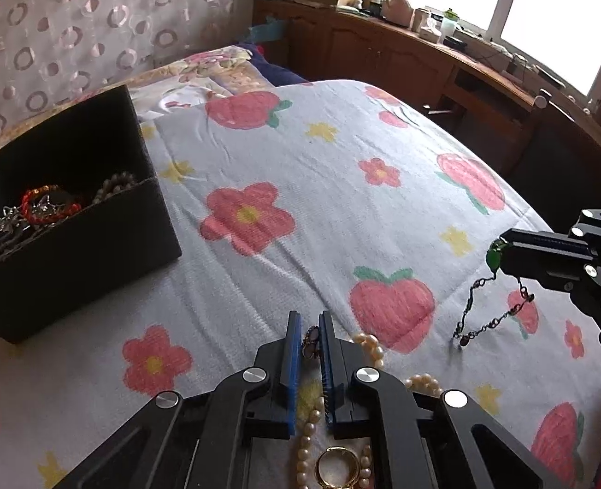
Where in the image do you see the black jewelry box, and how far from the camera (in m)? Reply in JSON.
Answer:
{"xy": [66, 231], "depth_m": 0.083}

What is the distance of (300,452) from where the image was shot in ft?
0.308

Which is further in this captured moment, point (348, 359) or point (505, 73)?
point (505, 73)

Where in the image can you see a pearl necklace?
(303, 454)

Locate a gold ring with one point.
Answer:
(338, 470)

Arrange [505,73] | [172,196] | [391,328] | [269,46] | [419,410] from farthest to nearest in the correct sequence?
[269,46] > [505,73] > [172,196] > [391,328] > [419,410]

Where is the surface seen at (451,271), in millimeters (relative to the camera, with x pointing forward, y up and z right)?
(161, -17, 95)

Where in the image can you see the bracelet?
(493,255)

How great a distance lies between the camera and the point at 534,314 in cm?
14.7

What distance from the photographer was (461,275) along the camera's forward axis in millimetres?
160

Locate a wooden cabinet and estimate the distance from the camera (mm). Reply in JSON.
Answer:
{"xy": [402, 45], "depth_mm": 988}

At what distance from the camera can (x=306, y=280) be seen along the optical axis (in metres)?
0.145

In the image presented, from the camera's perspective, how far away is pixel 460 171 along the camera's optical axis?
0.232 meters

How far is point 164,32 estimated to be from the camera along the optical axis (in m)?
1.288

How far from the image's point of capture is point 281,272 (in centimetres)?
14.7

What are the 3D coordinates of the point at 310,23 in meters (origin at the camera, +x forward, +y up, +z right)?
(1.279, 1.285, 0.045)

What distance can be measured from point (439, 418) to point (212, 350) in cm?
9.7

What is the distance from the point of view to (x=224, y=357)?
0.117 m

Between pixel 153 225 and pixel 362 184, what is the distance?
141mm

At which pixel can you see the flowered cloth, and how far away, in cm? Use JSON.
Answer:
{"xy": [264, 157], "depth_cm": 20.1}

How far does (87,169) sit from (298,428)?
0.215 m

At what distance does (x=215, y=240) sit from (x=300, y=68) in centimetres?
176.6

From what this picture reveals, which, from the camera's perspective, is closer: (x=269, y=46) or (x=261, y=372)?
(x=261, y=372)
